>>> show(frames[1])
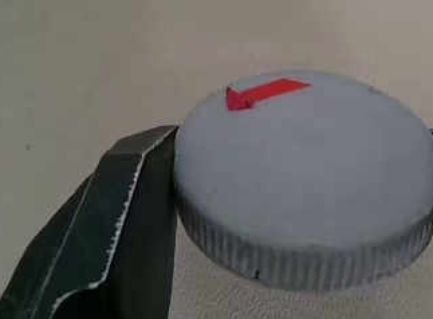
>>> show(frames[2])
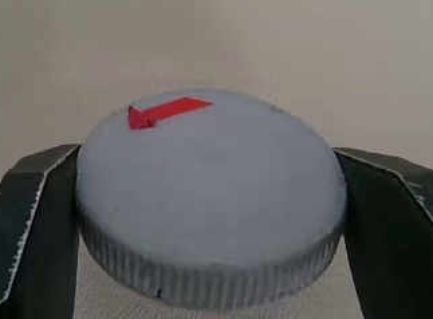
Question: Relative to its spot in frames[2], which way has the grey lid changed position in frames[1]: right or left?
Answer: right

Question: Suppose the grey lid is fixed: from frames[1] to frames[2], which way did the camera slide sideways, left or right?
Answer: right

